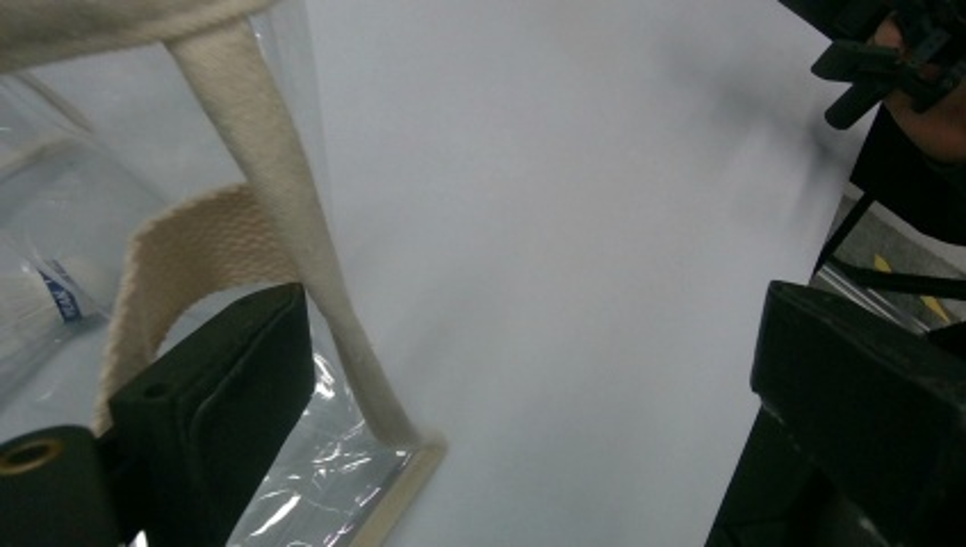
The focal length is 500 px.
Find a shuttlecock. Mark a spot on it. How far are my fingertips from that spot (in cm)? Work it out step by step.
Where the fingertips would meet: at (525, 306), depth ≈ 11.4 cm
Shuttlecock: at (48, 301), depth ≈ 20.6 cm
Forward = object depth - fingertip depth = 20.6 - 11.4 = 9.2 cm
Right of the fingertips ≈ -19.2 cm
Down from the fingertips ≈ 0.4 cm
Total distance = √(forward² + right² + down²) = √(9.2² + (-19.2)² + 0.4²) = 21.3 cm
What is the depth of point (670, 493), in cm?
26.0
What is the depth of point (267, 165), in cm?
6.2
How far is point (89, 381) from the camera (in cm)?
20.6
